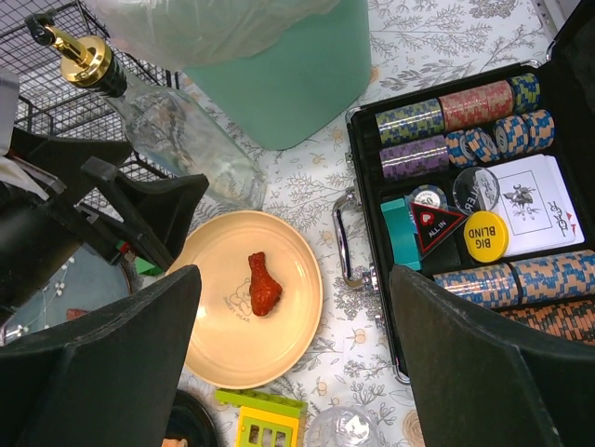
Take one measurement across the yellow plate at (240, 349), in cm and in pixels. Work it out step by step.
Physical size ≈ 19.6 cm
Edges: (232, 212), (265, 383)
Size in pixels = √((265 − 232)² + (383 − 212)²) = 174 px
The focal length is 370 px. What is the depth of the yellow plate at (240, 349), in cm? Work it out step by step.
Depth = focal length × physical size ÷ size in pixels = 370 × 19.6 ÷ 174 = 41.7 cm
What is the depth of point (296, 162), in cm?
46.4
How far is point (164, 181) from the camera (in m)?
0.259
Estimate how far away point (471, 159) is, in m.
0.382
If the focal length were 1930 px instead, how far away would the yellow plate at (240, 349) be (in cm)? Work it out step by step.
Depth = focal length × physical size ÷ size in pixels = 1930 × 19.6 ÷ 174 = 217.4 cm
